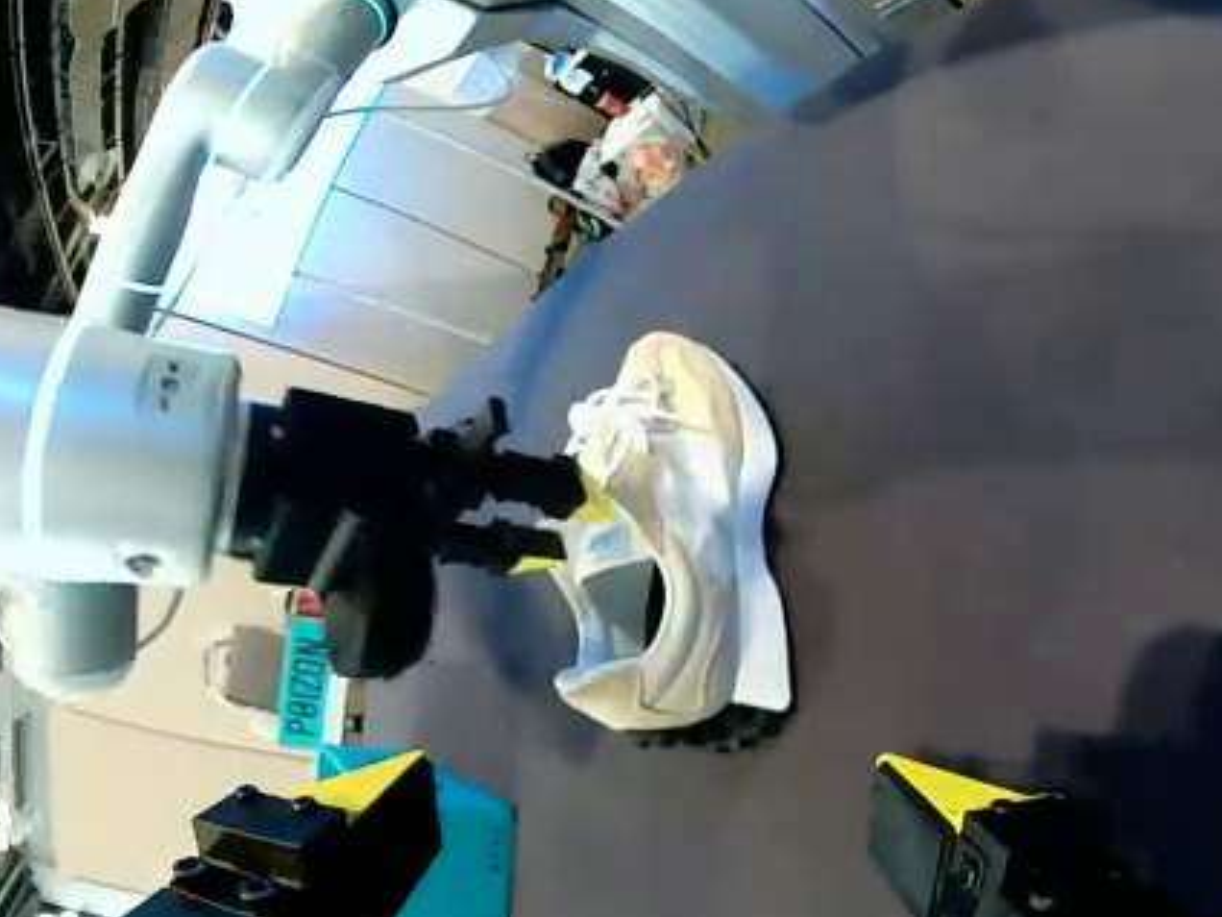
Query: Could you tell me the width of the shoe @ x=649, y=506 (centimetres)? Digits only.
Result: 11.4
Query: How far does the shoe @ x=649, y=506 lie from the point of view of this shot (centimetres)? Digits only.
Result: 31.7
